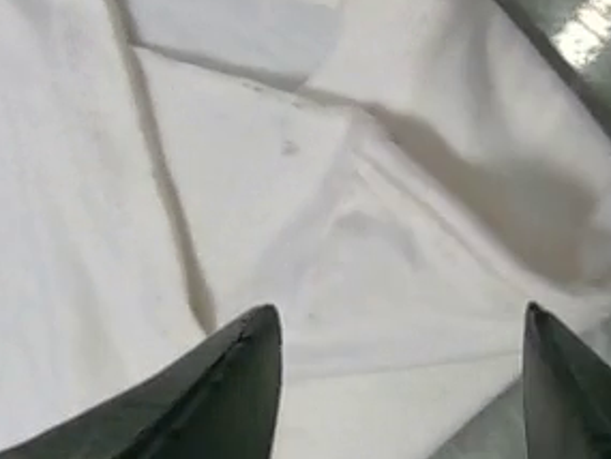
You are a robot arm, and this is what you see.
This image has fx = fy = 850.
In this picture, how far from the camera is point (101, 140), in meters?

~0.274 m.

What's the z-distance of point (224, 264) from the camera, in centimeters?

~26.4 cm.

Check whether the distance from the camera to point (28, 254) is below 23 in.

Yes.

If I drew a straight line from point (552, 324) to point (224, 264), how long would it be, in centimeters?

~14.8 cm.

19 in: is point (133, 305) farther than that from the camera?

No.

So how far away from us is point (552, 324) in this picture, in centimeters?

~12.9 cm.

